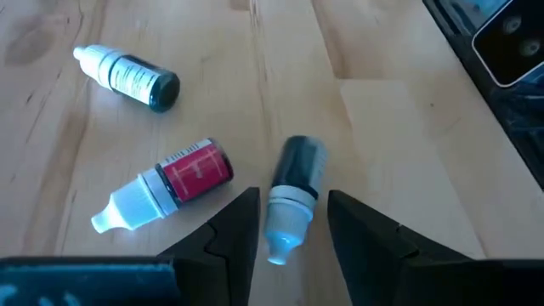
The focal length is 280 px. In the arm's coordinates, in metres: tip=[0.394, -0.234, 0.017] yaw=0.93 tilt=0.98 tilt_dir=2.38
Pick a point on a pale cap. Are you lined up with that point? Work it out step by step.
Pale cap: pixel (288, 218)
Going straight down, the gripper lands at: (299, 202)
Offset right in the picture ≈ -0.006 m
Offset up in the picture ≈ -0.009 m
Picture right, in the arm's axes = (cos(yaw), sin(yaw)) = (cos(0.93), sin(0.93)) = (0.598, 0.802)
Picture up, in the arm's axes = (-sin(yaw), cos(yaw)) = (-0.802, 0.598)
Move = offset right × picture right + offset up × picture up = -0.006 × (0.598, 0.802) + (-0.009) × (-0.802, 0.598) = (0.004, -0.010) m
New position = tip + move = (0.394, -0.234) + (0.004, -0.010) = (0.398, -0.244) m
Distance to move = √(0.004² + (-0.010)²) = 0.011 m
Lined up (within 0.02 m)? 0.011 < 0.02, so yes
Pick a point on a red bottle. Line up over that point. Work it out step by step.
Red bottle: pixel (183, 178)
Going straight down, the gripper lands at: (299, 202)
Offset right in the picture ≈ -0.043 m
Offset up in the picture ≈ 0.001 m
Picture right, in the arm's axes = (cos(yaw), sin(yaw)) = (cos(0.93), sin(0.93)) = (0.598, 0.802)
Picture up, in the arm's axes = (-sin(yaw), cos(yaw)) = (-0.802, 0.598)
Move = offset right × picture right + offset up × picture up = -0.043 × (0.598, 0.802) + 0.001 × (-0.802, 0.598) = (-0.027, -0.034) m
New position = tip + move = (0.394, -0.234) + (-0.027, -0.034) = (0.367, -0.268) m
Distance to move = √((-0.027)² + (-0.034)²) = 0.043 m
Lined up before the move (within 0.02 m)? 0.043 ≥ 0.02, so no
